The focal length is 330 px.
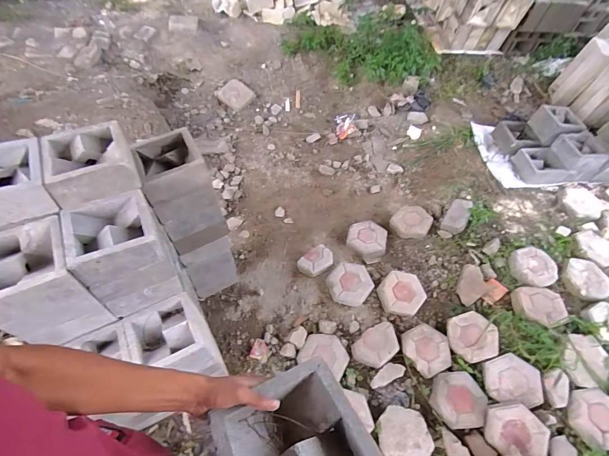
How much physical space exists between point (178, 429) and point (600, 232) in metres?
2.233

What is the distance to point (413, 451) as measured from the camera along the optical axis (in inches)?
46.86

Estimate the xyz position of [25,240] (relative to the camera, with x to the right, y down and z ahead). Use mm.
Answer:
(-699, 30, 816)

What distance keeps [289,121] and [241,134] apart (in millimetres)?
363

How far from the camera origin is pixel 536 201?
1.872 m

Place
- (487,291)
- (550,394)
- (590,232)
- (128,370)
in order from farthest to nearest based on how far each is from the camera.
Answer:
(590,232) → (487,291) → (550,394) → (128,370)

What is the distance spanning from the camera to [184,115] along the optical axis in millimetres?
2104

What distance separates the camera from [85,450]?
27.8 cm

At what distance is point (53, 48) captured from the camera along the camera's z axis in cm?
188.1

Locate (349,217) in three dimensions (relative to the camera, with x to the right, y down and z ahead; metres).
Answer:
(0.267, -0.065, 1.922)

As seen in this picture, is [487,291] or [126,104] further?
[126,104]

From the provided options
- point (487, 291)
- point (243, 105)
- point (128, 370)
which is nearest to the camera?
point (128, 370)

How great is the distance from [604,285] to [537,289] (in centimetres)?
32.7

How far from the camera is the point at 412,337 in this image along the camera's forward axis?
1.424 metres

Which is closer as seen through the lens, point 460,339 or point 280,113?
point 460,339

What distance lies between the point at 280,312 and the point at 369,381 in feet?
1.596

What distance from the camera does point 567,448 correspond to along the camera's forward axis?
117.9cm

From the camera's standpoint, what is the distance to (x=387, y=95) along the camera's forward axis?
239.2cm

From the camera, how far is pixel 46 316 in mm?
829

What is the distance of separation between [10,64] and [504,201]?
2907 millimetres

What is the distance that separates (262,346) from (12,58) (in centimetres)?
213.2

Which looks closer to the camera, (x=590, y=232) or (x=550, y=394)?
(x=550, y=394)

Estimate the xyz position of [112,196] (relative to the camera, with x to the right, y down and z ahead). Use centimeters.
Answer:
(-51.8, -8.5, 87.7)
